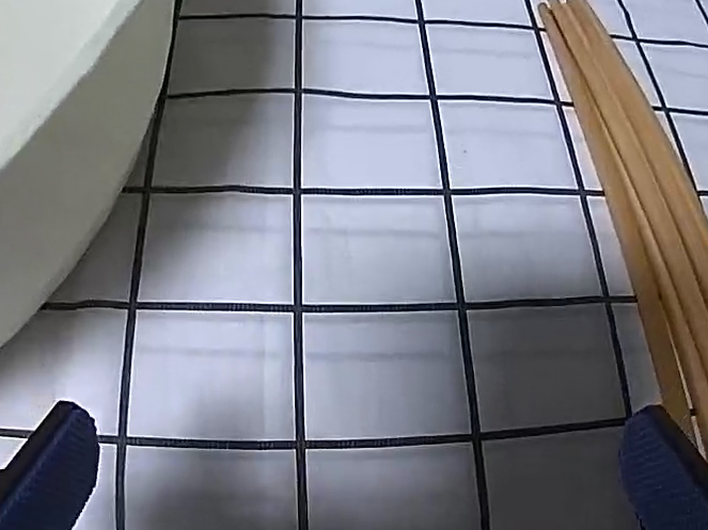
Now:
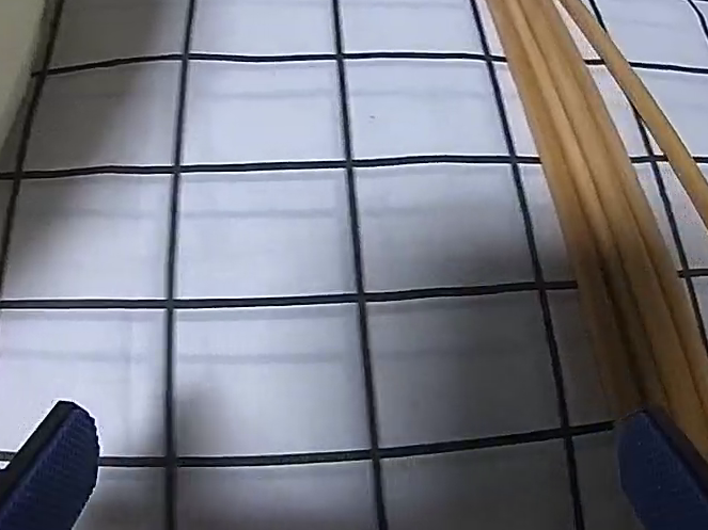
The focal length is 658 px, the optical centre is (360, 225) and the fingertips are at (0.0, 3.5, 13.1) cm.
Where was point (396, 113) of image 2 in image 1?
[483, 148]
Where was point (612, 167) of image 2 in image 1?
[665, 201]
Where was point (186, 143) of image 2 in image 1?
[303, 168]
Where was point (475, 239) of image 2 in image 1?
[553, 259]
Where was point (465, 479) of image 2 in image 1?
[547, 458]
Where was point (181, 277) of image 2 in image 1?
[305, 286]
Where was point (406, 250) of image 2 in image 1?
[496, 267]
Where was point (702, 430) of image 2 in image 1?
out of view
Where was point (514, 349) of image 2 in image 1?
[586, 352]
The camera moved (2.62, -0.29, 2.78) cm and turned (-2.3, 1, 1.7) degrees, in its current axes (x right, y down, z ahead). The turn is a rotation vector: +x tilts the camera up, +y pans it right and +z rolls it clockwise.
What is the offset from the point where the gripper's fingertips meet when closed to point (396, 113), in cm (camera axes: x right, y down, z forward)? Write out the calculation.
Match in image 1: (483, 148)
Lens distortion: small
With the camera's turn undone = (483, 148) rotated by (2.3, -1, -1.7) degrees = (469, 118)
Parallax in x = 469 - 396 = 73 px
Pixels from centre = 469 - 360 = 109 px
Depth = (focal length · move right - pixels from centre · move ahead) / parallax = (658 · 2.62 - 109 · 2.78) / 73 = (1723.96 - 303.02) / 73 = 1420.94 / 73 = 19.5 cm
Right of the camera = (x - centre x) · depth / focal length = (396 - 360) · 19.5 / 658 = 1.1 cm
Down from the camera = (y - centre y) · depth / focal length = (113 - 225) · 19.5 / 658 = -3.3 cm
From the fingertips = (right, down, depth) - fingertips = (1.1, -3.3, 19.5) - (0.0, 3.5, 13.1) = (1.1, -6.8, 6.4) cm
Would closing now pinch that exact spot? no
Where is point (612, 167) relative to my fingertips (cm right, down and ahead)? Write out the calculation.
Match in image 1: (665, 201)
Lens distortion: too large to triangulate
Depth ≈ 18.3 cm
Right of the camera ≈ 7.4 cm
Down from the camera ≈ -1.7 cm
From the fingertips = (right, down, depth) - fingertips = (7.4, -1.7, 18.3) - (0.0, 3.5, 13.1) = (7.4, -5.2, 5.2) cm
Would closing now pinch that exact spot? no
